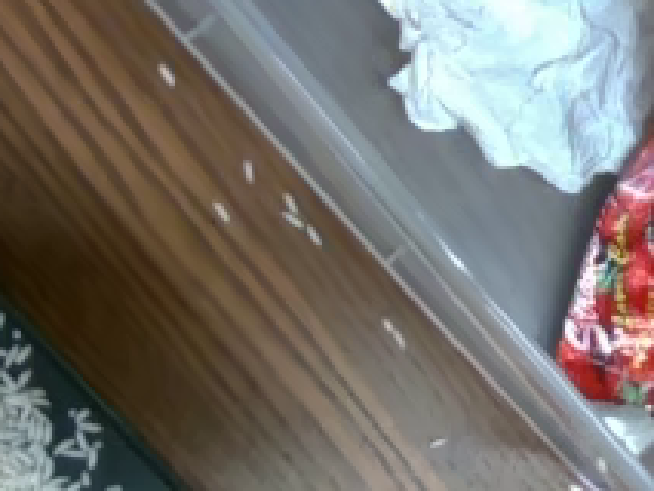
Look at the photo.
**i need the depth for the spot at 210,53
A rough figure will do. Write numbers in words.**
thirty-one centimetres

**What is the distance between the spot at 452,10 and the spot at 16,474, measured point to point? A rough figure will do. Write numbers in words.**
eighteen centimetres

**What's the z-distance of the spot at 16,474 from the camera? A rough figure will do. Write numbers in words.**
thirty centimetres

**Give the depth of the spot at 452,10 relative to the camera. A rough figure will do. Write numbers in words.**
thirty centimetres

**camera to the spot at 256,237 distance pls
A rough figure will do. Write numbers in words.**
thirty-one centimetres

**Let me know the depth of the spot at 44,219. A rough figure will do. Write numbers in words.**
thirty centimetres

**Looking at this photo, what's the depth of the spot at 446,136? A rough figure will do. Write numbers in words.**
thirty-one centimetres

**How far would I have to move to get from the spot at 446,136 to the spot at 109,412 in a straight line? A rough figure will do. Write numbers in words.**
thirteen centimetres

